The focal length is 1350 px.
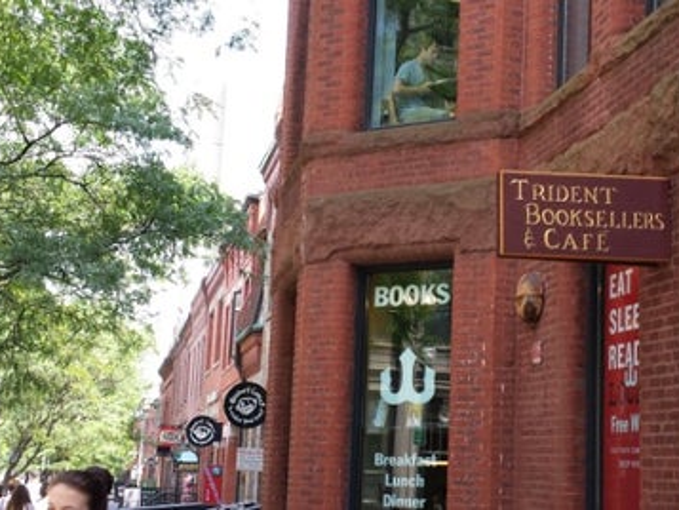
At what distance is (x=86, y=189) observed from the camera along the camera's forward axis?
19856mm

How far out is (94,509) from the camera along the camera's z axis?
502 cm

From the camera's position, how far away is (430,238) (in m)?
10.5

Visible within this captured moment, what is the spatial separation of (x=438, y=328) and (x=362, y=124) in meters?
1.92

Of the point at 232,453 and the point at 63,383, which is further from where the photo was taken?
the point at 63,383

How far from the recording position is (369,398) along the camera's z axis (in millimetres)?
11124

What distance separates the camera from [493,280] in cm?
1012

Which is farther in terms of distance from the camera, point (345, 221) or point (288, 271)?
point (288, 271)

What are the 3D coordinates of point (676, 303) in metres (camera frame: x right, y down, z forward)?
(1.82, 0.26, 7.21)

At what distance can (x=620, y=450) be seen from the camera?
853cm

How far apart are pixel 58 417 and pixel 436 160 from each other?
52733 mm

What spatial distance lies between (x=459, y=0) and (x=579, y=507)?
4.43 metres

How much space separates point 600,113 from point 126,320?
15.3 metres

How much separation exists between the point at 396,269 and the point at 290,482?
6.59ft

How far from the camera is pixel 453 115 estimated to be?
35.7 feet

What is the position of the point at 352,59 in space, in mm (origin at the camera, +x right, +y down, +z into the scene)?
(115, -1670, 11528)

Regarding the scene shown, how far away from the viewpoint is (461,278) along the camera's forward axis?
1032 cm

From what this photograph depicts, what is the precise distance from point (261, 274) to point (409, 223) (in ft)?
42.7

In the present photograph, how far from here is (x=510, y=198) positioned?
23.4 feet

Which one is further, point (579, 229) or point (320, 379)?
point (320, 379)

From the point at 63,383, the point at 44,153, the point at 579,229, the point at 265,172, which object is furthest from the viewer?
the point at 63,383

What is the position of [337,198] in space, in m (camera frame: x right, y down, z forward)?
(-0.01, -0.47, 11.23)

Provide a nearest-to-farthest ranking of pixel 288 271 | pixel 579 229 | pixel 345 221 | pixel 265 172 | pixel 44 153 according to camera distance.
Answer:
1. pixel 579 229
2. pixel 345 221
3. pixel 288 271
4. pixel 44 153
5. pixel 265 172
